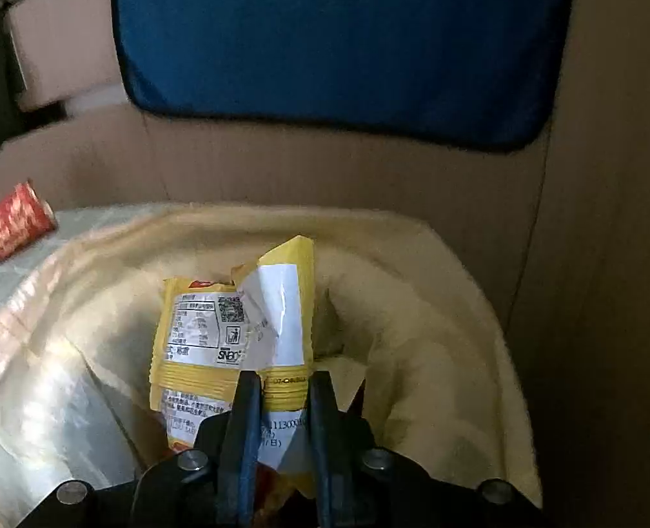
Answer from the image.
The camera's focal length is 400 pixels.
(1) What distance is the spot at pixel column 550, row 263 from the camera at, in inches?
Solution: 13.4 inches, roughly.
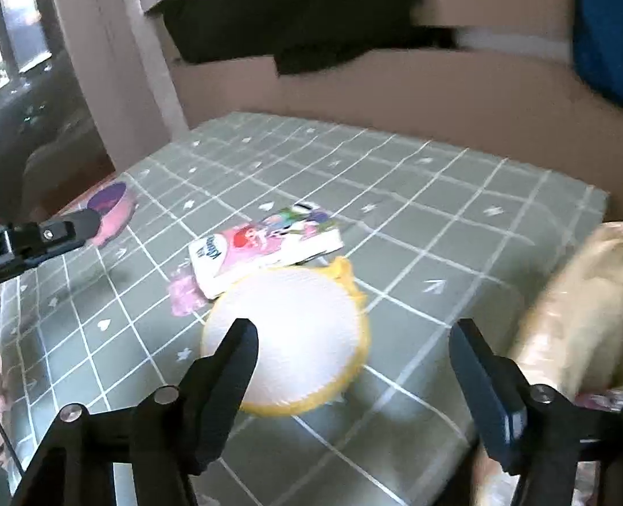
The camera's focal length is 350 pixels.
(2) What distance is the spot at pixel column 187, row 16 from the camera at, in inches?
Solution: 22.8 inches, roughly.
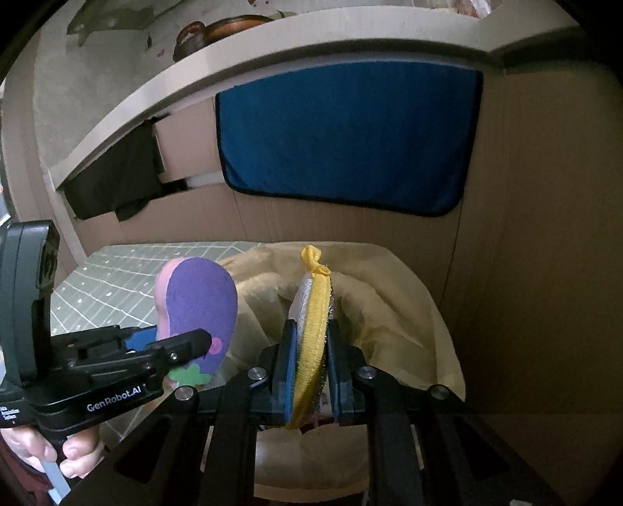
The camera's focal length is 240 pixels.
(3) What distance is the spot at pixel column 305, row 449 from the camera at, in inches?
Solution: 4.9 inches, roughly.
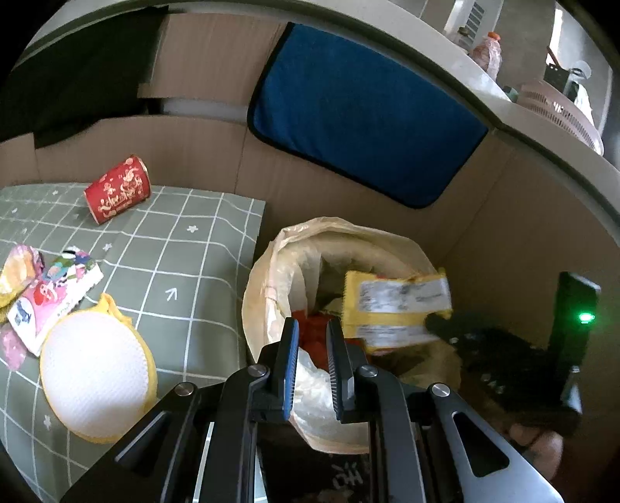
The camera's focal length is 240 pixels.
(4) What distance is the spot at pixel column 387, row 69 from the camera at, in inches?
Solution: 9.2 inches, roughly.
